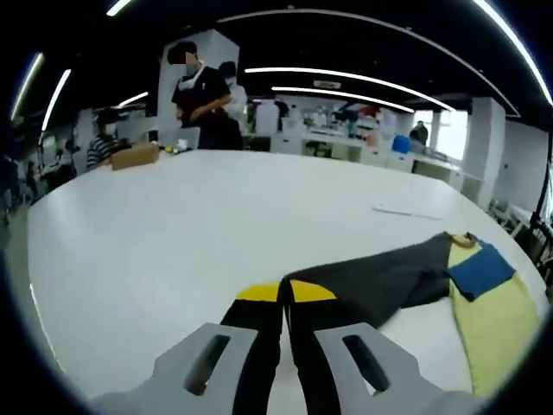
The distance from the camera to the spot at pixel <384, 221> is 15.3 inches.
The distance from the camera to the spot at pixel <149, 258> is 9.0 inches.
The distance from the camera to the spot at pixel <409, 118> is 180.9 inches.
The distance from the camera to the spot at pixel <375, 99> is 196.9 inches.
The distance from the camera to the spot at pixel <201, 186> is 20.7 inches.
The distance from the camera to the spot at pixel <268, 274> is 9.4 inches.
